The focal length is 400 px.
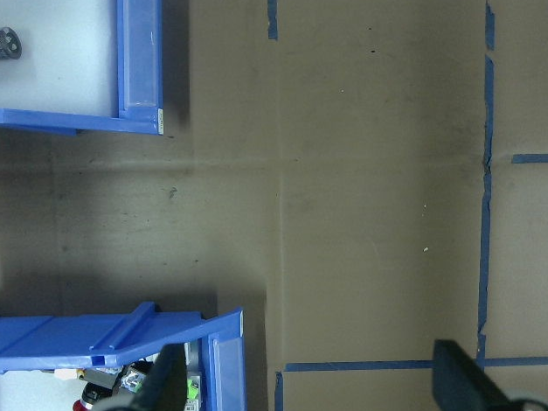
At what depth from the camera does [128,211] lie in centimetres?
45.8

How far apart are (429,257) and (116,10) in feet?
1.405

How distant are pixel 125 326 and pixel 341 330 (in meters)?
0.238

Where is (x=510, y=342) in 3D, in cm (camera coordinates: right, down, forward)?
(28.0, 16.2, 47.2)

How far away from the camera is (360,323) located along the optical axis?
1.543 feet

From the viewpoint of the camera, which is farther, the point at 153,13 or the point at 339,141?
the point at 339,141

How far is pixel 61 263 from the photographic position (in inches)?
18.30

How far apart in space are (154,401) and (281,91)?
37.8cm

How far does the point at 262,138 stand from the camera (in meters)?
0.449

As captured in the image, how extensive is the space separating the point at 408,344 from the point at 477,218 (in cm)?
16.6

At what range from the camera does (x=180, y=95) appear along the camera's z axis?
0.445 m

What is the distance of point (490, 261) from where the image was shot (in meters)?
0.462

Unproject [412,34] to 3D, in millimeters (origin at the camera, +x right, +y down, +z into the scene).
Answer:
(150, -186, 437)

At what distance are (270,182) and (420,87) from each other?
0.643 ft

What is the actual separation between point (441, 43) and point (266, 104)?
203 millimetres

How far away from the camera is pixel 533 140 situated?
0.448 meters

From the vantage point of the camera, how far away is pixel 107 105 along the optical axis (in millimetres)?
421

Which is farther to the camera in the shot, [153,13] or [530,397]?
[530,397]

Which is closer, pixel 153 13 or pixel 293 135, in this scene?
pixel 153 13

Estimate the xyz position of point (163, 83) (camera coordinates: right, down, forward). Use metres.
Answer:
(-0.121, -0.133, 0.443)

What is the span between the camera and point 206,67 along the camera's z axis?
0.441 metres
